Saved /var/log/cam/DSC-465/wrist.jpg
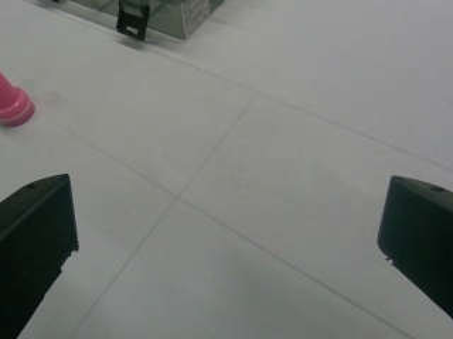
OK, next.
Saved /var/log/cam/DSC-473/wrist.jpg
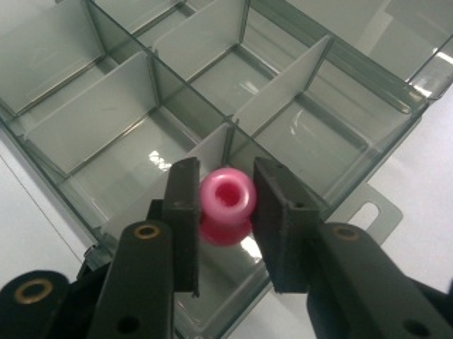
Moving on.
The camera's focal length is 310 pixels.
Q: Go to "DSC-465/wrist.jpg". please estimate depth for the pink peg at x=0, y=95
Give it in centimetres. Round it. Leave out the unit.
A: 19
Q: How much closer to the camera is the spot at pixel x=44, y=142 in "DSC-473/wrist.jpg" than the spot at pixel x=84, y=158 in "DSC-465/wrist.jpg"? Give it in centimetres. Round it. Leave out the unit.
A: 7
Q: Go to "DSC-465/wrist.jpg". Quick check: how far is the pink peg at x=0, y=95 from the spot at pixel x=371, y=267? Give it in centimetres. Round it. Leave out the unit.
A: 24
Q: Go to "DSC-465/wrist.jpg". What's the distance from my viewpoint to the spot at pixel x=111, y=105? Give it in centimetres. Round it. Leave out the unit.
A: 21
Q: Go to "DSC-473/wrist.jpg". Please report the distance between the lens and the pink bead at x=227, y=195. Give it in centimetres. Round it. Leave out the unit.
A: 10
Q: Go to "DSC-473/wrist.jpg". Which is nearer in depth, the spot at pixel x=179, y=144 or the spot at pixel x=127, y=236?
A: spot at pixel x=127, y=236
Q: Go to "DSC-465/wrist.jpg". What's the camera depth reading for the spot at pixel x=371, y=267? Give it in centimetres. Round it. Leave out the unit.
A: 15
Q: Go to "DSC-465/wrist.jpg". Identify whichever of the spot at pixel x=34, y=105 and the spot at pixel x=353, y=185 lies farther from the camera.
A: spot at pixel x=34, y=105
